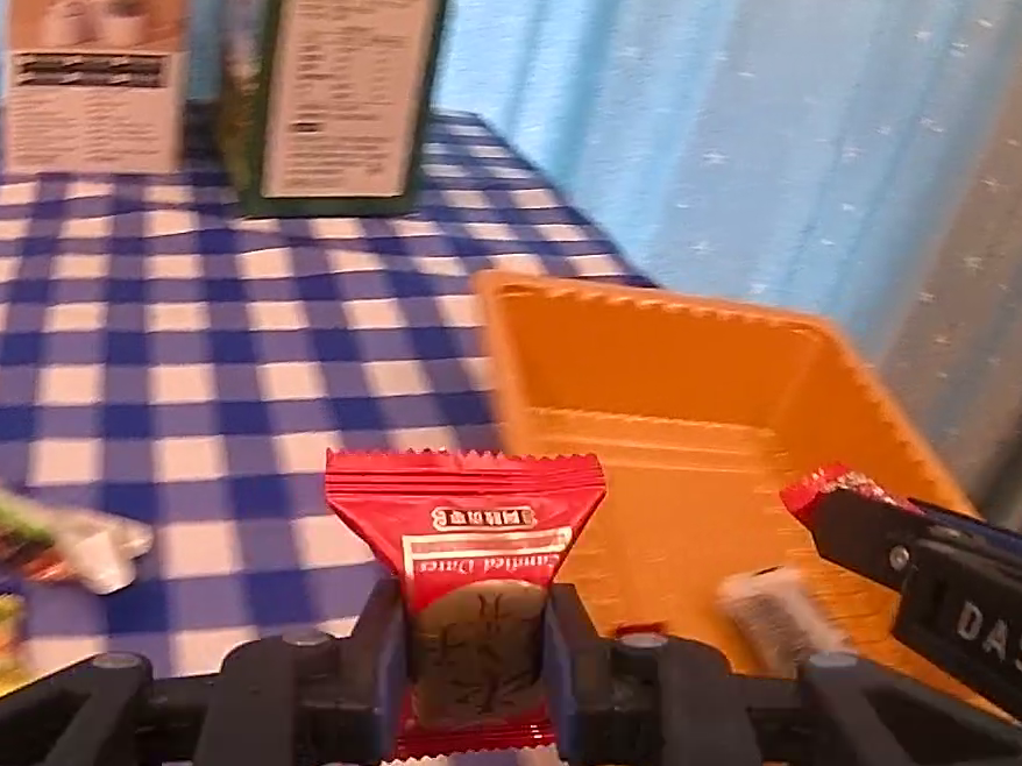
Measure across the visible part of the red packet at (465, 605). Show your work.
Real size ≈ 5.3 cm
Edge pixels: (465, 453), (465, 750)
Apparent size = 750 - 453 = 297 px
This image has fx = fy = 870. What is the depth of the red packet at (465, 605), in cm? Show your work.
Depth = focal length · real size / apparent size = 870 · 5.3 / 297 = 15.5 cm
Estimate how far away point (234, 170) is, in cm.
56.0
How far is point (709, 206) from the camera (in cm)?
95.6
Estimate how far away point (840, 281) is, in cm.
106.4
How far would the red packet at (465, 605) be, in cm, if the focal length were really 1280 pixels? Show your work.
Depth = focal length · real size / apparent size = 1280 · 5.3 / 297 = 22.8 cm
